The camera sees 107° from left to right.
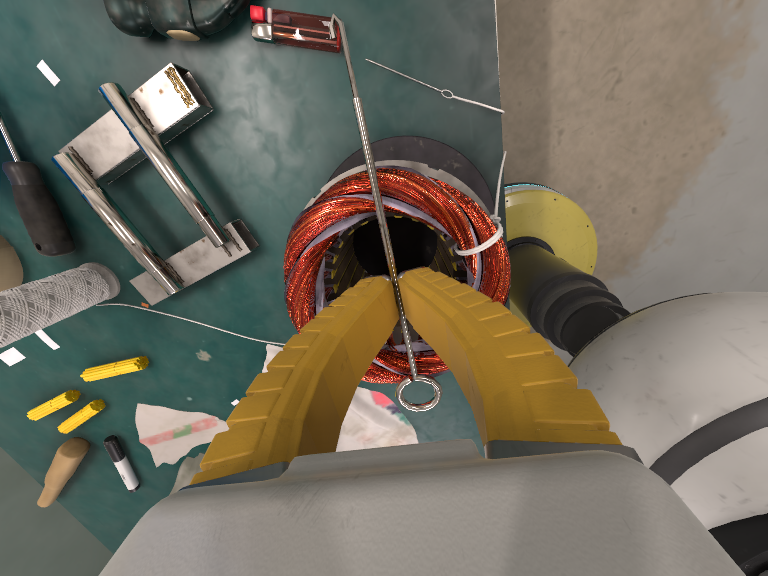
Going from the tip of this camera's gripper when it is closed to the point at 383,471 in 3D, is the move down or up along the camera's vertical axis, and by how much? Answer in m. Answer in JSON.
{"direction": "down", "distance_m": 0.027}

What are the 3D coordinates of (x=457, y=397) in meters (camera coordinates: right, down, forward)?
(0.111, 0.166, 0.428)

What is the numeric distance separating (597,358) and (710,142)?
46.24 inches

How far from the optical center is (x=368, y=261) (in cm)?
33.2

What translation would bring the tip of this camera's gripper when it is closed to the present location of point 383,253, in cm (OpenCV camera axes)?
(-0.9, -4.4, 15.9)

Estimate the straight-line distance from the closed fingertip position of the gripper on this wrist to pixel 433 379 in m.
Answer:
0.06

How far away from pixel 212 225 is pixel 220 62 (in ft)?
0.51

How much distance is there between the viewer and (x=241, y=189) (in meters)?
0.32

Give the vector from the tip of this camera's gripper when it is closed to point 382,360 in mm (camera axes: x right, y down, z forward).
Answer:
(-10, 46, 29)

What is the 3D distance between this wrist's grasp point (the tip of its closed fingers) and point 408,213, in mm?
47

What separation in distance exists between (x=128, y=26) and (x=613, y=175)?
4.162ft

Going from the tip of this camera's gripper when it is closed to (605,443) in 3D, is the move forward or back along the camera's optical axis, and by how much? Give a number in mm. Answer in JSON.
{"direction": "back", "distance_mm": 116}

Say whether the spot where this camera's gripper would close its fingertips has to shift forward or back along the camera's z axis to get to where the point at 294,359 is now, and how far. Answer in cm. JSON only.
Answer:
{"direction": "back", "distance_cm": 6.8}

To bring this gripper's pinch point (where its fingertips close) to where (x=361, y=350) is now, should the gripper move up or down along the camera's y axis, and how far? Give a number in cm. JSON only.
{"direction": "down", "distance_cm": 2.4}

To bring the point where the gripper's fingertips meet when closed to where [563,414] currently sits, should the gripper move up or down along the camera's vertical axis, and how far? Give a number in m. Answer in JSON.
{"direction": "down", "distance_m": 0.022}

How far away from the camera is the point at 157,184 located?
1.061ft

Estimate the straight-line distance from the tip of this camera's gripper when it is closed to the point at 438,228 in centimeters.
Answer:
4.6

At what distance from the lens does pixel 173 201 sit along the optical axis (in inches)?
13.00

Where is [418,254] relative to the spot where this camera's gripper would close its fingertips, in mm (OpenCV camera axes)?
(31, -43, 158)

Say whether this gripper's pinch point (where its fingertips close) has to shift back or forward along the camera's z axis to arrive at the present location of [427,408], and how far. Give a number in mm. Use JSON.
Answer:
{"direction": "forward", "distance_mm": 25}
